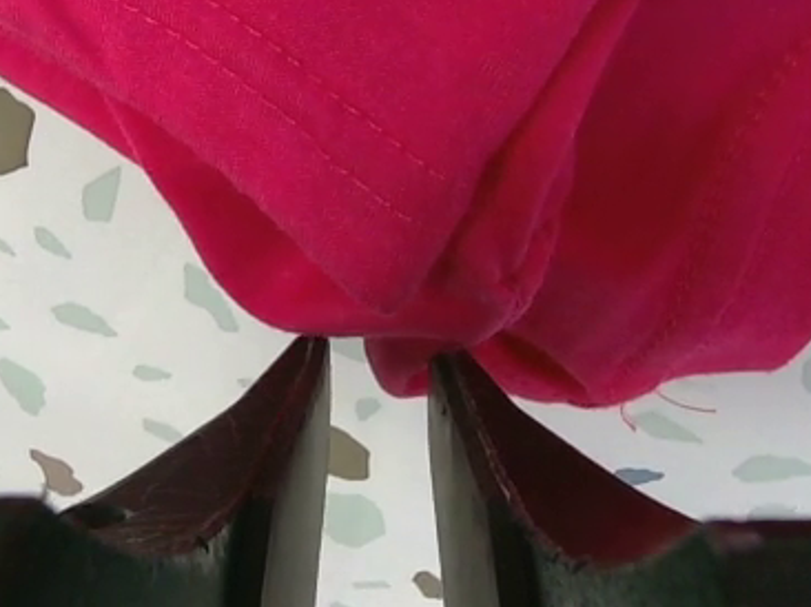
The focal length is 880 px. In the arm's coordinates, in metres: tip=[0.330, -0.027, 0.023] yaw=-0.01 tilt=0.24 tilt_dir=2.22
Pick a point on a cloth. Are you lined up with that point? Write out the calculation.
Cloth: pixel (550, 40)
Spot straight below the gripper: (375, 353)
Gap right in the picture: about 0.022 m
Gap up in the picture: about 0.067 m
Picture right, in the arm's axes = (cos(yaw), sin(yaw)) = (cos(-0.01), sin(-0.01)) = (1.000, -0.010)
Picture up, in the arm's axes = (-sin(yaw), cos(yaw)) = (0.010, 1.000)
Move = gap right * picture right + gap up * picture up = 0.022 * (1.000, -0.010) + 0.067 * (0.010, 1.000) = (0.023, 0.067) m
New position = tip + move = (0.330, -0.027) + (0.023, 0.067) = (0.353, 0.040) m
Distance to move = sqrt(0.023^2 + 0.067^2) = 0.071 m
Lined up (within 0.02 m)? 0.071 >= 0.02, so no
